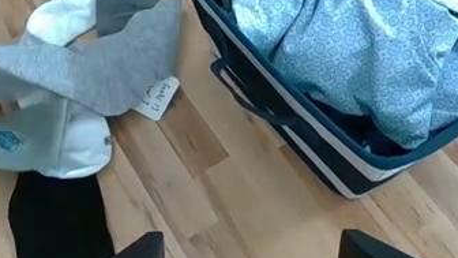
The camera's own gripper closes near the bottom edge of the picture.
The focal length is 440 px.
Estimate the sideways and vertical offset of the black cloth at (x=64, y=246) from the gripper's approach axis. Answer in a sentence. The sideways and vertical offset from the gripper's axis to the black cloth at (x=64, y=246) is 15.3 centimeters left and 15.5 centimeters down.
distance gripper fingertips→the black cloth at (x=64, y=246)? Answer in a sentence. The Euclidean distance from the gripper fingertips to the black cloth at (x=64, y=246) is 34.4 centimeters.
